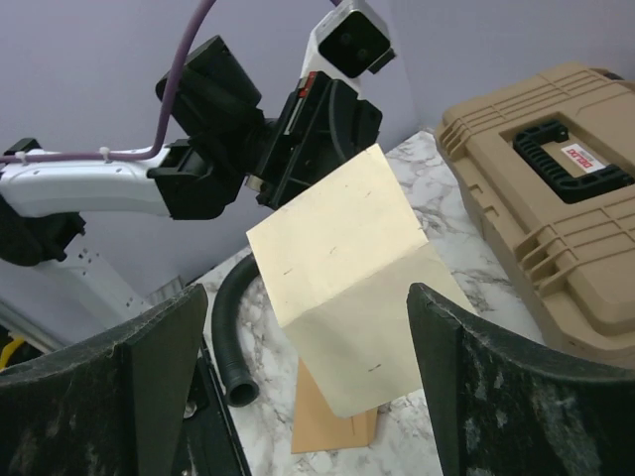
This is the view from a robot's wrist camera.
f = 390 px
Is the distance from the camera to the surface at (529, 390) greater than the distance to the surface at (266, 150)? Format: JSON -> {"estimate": false}
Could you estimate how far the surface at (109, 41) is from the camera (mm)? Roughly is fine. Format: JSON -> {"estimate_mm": 673}
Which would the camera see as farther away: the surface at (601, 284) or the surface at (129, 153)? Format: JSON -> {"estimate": "surface at (129, 153)"}
